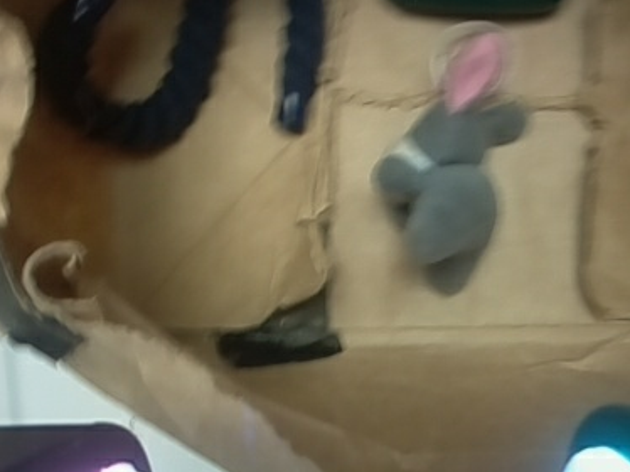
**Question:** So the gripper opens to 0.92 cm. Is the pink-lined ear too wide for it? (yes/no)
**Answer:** yes

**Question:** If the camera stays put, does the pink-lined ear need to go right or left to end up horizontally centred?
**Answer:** left

